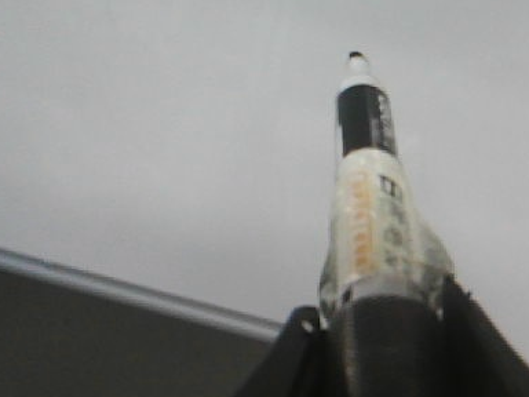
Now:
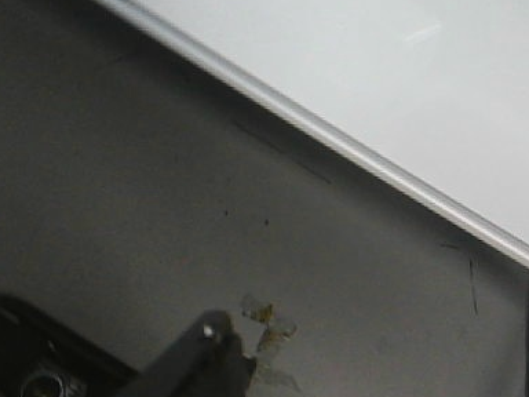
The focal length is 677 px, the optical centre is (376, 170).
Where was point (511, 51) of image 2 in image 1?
[445, 206]
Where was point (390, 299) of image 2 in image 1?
out of view
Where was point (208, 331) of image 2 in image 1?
on the gripper
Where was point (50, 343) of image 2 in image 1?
out of view
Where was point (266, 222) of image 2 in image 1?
hidden
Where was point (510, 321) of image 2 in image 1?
out of view
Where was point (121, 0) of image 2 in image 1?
[52, 259]
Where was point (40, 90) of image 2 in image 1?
[51, 323]
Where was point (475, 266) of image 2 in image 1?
out of view
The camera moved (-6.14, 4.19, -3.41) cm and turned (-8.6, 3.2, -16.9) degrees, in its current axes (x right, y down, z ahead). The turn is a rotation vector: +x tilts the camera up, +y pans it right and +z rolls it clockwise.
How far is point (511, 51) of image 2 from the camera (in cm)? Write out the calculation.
Match in image 1: (445, 206)
Lens distortion: small
Without the rotation = (445, 206) rotated by (8.6, -3.2, 16.9) degrees = (409, 119)
Shift in x = 409 - 511 = -102 px
Pixels from centre = 409 - 376 = 33 px
Depth = (focal length × move right - pixels from centre × move ahead) / shift = (677 × (-6.14) - 33 × (-3.41)) / (-102) = (-4156.78 - (-112.53)) / (-102) = -4044.25 / (-102) = 39.6 cm
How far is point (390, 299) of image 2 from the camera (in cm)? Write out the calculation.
Match in image 1: out of view, so can't triangulate
Depth ≈ 112.5 cm
